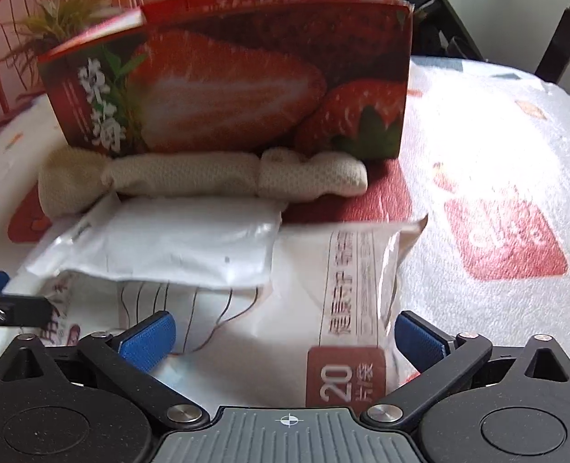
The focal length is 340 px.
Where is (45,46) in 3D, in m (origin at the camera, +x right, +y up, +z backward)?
(-0.569, 0.443, -0.571)

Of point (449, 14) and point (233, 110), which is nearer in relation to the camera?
point (233, 110)

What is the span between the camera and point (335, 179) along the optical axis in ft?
0.72

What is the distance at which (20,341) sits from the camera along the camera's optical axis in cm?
7.0

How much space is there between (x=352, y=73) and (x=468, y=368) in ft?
0.67

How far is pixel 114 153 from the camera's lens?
281 mm

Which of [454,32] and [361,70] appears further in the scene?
[454,32]

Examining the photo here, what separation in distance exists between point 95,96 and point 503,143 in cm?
38.8

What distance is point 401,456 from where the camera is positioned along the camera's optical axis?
45 millimetres

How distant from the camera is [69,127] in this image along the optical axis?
0.854 ft

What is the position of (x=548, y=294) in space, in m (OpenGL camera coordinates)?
(0.175, -0.041, -0.174)

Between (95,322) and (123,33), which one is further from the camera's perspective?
(123,33)

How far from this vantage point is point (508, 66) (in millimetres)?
859

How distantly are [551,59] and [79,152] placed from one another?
915mm

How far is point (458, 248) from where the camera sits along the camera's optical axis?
0.683 ft

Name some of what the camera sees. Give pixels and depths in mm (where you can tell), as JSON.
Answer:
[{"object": "knotted beige cloth", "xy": [192, 179], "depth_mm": 239}, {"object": "strawberry box", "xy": [233, 87], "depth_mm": 230}, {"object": "tabletop", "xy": [530, 142], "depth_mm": 293}, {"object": "smaller white pouch", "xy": [192, 247]}, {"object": "big printed pack", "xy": [347, 303]}]

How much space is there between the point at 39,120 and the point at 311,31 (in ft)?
1.65

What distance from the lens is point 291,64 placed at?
215 mm
